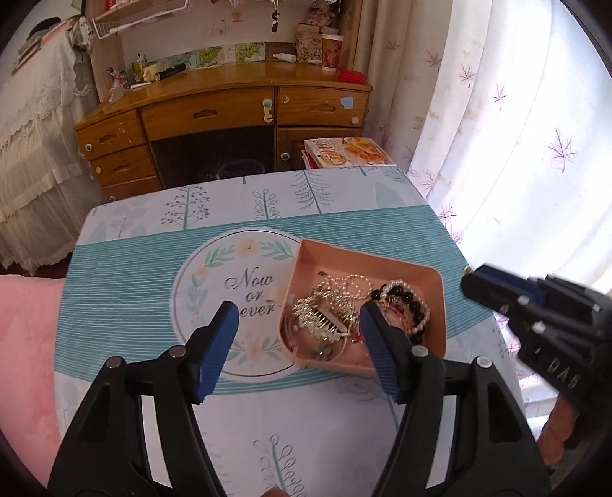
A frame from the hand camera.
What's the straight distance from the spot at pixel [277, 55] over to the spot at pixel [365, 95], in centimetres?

Looks like 57.4 centimetres.

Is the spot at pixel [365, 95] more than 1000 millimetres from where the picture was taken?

No.

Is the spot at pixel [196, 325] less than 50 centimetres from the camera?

Yes.

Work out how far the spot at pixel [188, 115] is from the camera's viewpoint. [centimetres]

Depth: 66.8 centimetres.

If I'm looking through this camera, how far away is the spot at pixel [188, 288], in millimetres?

The depth is 266 millimetres.

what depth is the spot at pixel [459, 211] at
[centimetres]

That's 47.0 centimetres.

